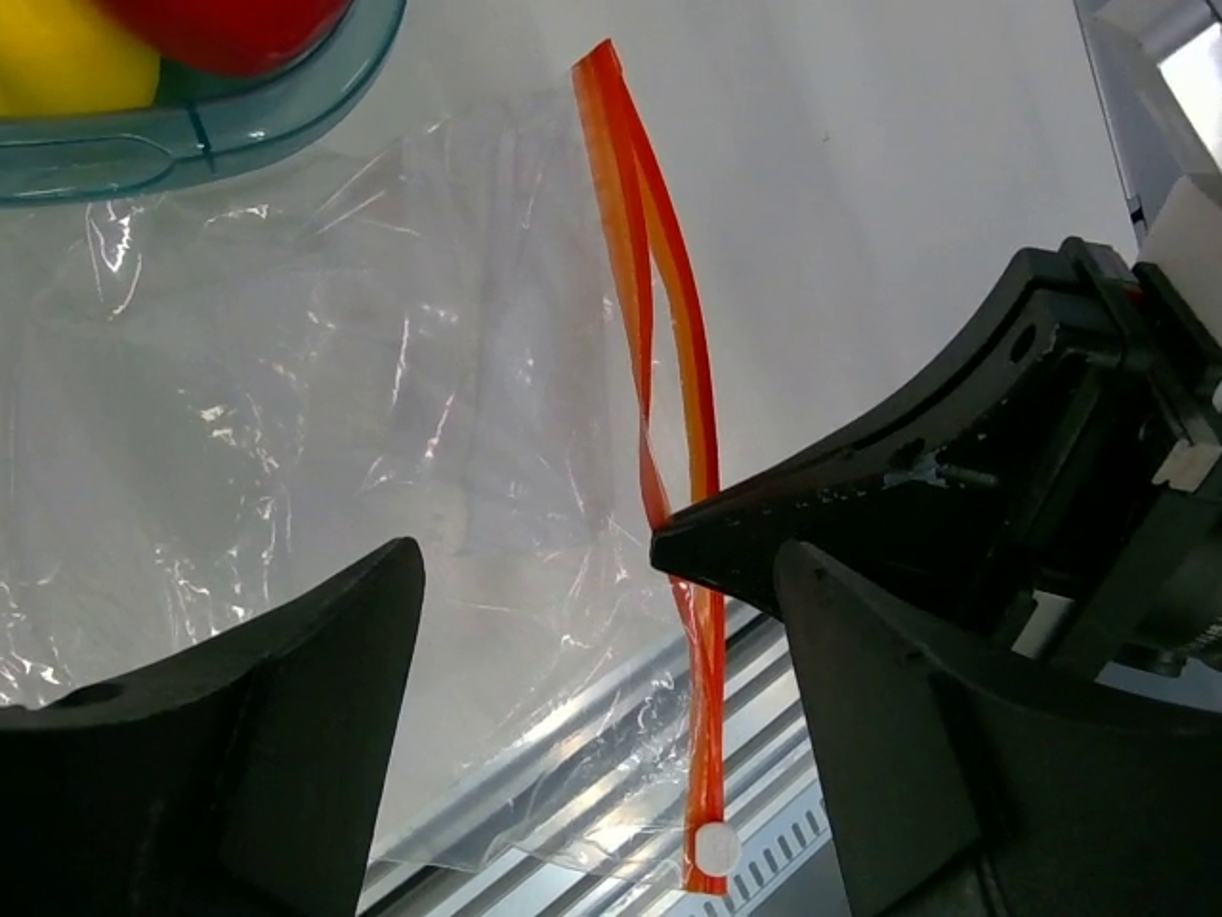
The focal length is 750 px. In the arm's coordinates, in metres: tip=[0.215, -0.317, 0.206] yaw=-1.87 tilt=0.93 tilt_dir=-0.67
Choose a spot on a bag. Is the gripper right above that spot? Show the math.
Bag: pixel (602, 726)
Spot straight below the gripper: (413, 498)
Offset right in the picture ≈ 0.093 m
Offset up in the picture ≈ -0.116 m
Picture right, in the arm's axes = (cos(yaw), sin(yaw)) = (cos(-1.87), sin(-1.87)) = (-0.295, -0.956)
Picture up, in the arm's axes = (-sin(yaw), cos(yaw)) = (0.956, -0.295)
Move = offset right × picture right + offset up × picture up = 0.093 × (-0.295, -0.956) + (-0.116) × (0.956, -0.295) = (-0.138, -0.055) m
Target = tip + move = (0.215, -0.317) + (-0.138, -0.055) = (0.077, -0.372) m
Length of the move = √((-0.138)² + (-0.055)²) = 0.149 m
Lined up (within 0.02 m)? 0.149 ≥ 0.02, so no
